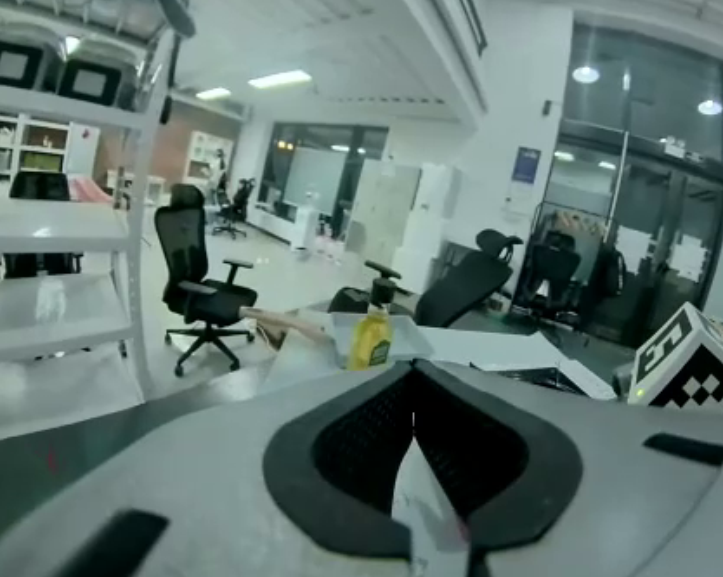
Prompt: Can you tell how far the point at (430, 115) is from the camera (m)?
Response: Approx. 3.10 meters.

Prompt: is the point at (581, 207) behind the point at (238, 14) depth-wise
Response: Yes.

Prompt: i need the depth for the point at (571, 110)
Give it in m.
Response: Approx. 2.21 meters.

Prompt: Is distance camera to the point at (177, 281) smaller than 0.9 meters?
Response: No.

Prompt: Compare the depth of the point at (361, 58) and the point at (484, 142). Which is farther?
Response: The point at (484, 142).

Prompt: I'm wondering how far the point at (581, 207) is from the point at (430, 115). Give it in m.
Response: Approx. 2.44 meters.

